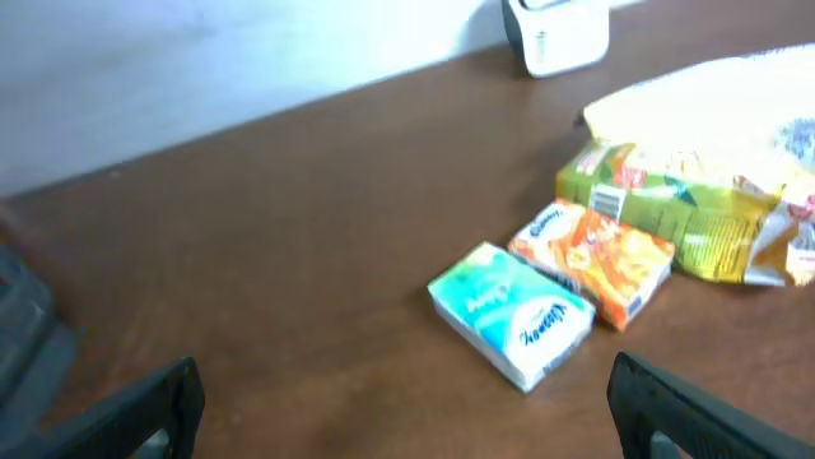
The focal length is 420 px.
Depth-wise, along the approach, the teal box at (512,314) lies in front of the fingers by 10.2 centimetres.
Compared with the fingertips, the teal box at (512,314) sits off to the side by 5.5 centimetres to the right.
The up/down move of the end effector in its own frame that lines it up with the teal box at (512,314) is 6.1 centimetres down.
